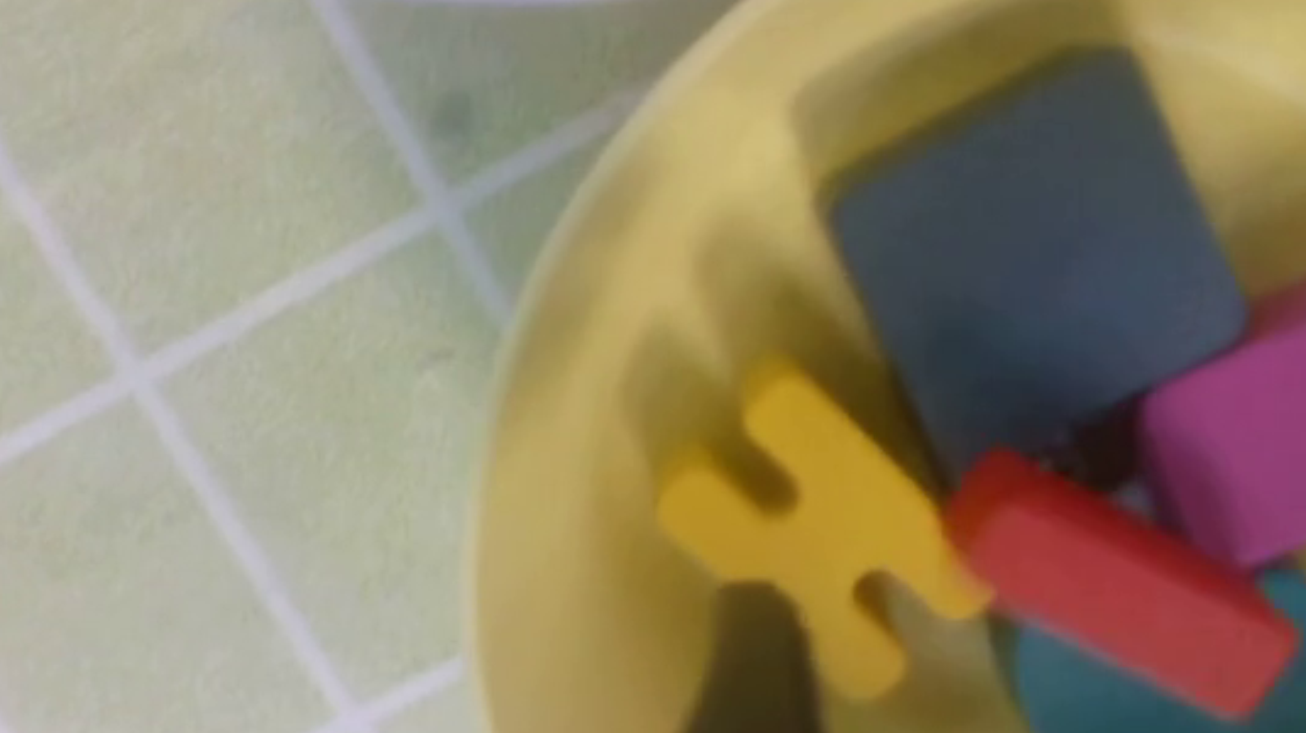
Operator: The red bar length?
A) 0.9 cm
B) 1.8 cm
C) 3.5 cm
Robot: C)
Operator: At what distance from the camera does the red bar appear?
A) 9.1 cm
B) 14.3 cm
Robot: B)
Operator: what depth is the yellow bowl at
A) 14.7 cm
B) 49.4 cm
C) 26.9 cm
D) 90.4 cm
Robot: A)
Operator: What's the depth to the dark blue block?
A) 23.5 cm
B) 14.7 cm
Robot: B)
